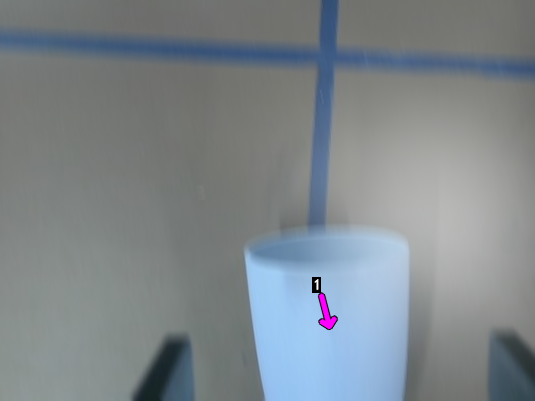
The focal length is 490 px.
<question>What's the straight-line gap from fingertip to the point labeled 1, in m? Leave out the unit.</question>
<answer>0.04</answer>
